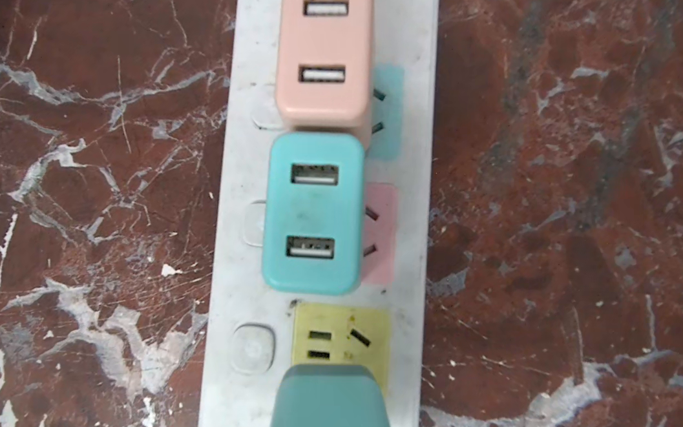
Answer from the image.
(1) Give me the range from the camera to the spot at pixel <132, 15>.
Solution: 0.206 metres
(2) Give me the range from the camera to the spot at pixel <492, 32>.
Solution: 0.196 metres
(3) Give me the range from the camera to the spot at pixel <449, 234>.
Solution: 0.187 metres
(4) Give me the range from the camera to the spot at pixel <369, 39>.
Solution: 0.119 metres
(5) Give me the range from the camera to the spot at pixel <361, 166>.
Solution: 0.116 metres
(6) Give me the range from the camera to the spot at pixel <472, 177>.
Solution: 0.189 metres
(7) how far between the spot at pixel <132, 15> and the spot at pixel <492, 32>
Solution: 0.167 metres
